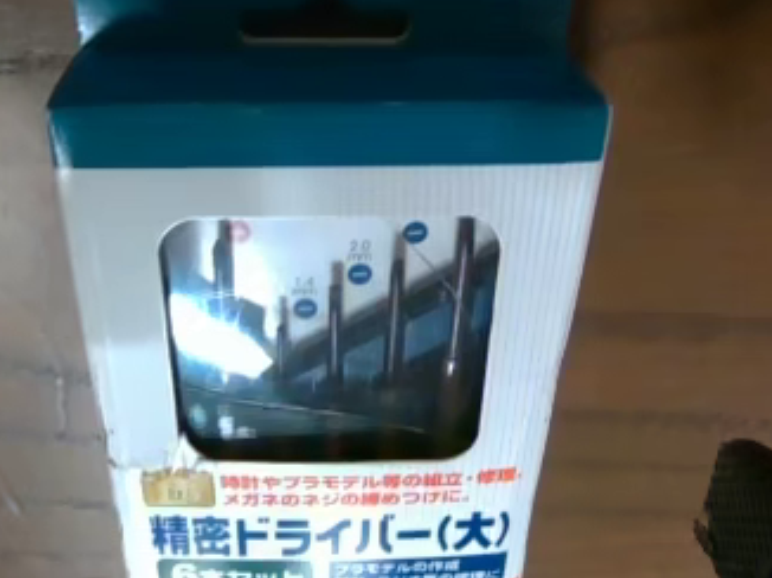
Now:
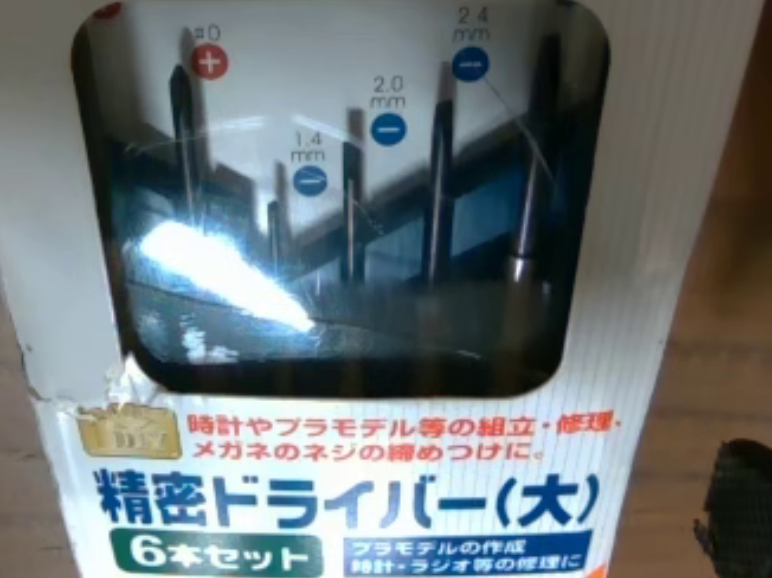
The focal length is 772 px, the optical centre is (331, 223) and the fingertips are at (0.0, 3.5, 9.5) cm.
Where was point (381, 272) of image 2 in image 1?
[355, 371]
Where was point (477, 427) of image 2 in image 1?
[422, 480]
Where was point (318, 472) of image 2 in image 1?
[312, 514]
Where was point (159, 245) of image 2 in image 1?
[206, 360]
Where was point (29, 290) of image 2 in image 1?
[116, 392]
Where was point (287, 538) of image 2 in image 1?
[288, 563]
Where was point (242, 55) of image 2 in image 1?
[260, 228]
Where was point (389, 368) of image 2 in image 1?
[360, 440]
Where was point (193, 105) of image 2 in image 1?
[228, 264]
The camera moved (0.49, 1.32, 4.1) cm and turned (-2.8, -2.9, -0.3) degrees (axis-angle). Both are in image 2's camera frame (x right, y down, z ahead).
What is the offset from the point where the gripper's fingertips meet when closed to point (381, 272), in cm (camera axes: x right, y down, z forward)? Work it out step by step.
Match in image 1: (355, 371)
Lens distortion: small
With the camera's turn undone = (355, 371) rotated by (2.8, 2.9, 0.3) degrees = (393, 333)
Disparity in y = 333 - 272 = 61 px
Pixels from centre = 333 - 223 = 110 px
Depth = (focal length * move down - pixels from centre * move ahead) / disparity = (772 * 1.32 - 110 * 4.1) / 61 = (1019.04 - 451) / 61 = 568.04 / 61 = 9.3 cm
Right of the camera = (x - centre x) * depth / focal length = (381 - 331) * 9.3 / 772 = 0.6 cm
Down from the camera = (y - centre y) * depth / focal length = (272 - 223) * 9.3 / 772 = 0.6 cm
From the fingertips = (right, down, depth) - fingertips = (0.6, 0.6, 9.3) - (0.0, 3.5, 9.5) = (0.6, -2.9, -0.2) cm
Would the fingertips close on that exact spot? no
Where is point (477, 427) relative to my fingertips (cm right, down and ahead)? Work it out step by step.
Match in image 1: (422, 480)
Lens distortion: small, but there's too little parallax to triangulate reliably
Estimated depth: about 9.1 cm
Right of the camera = (x - centre x) * depth / focal length = (477 - 331) * 9.1 / 772 = 1.7 cm
Down from the camera = (y - centre y) * depth / focal length = (427 - 223) * 9.1 / 772 = 2.4 cm
From the fingertips = (right, down, depth) - fingertips = (1.7, 2.4, 9.1) - (0.0, 3.5, 9.5) = (1.7, -1.1, -0.4) cm
Would the fingertips close on that exact spot? maybe
